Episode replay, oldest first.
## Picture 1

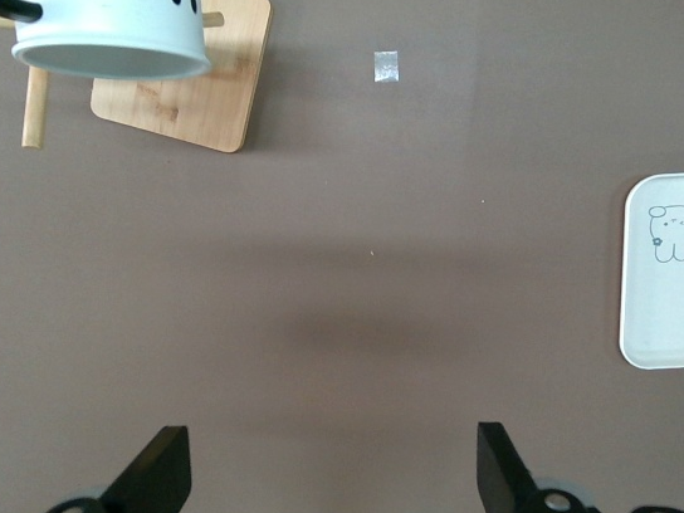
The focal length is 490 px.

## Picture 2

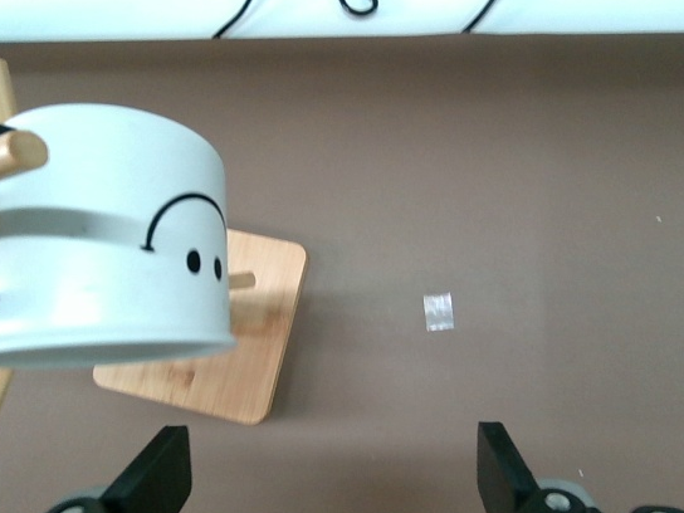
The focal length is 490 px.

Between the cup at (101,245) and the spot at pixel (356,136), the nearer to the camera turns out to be the cup at (101,245).
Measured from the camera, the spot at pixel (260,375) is 41.9 cm away.
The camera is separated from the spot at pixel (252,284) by 28.2 cm.
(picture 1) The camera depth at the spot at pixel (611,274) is 52.0 cm.
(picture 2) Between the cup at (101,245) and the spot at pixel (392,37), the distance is 42.5 cm.
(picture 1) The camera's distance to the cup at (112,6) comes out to 22.4 cm.
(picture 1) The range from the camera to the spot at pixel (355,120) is 50.7 cm.
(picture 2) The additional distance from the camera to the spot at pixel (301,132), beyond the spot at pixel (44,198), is 32.3 cm.
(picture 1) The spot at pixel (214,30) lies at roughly 48.7 cm from the camera.
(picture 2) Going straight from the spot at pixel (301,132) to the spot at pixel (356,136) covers 5.5 cm.
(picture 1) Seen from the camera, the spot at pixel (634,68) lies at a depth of 47.6 cm.
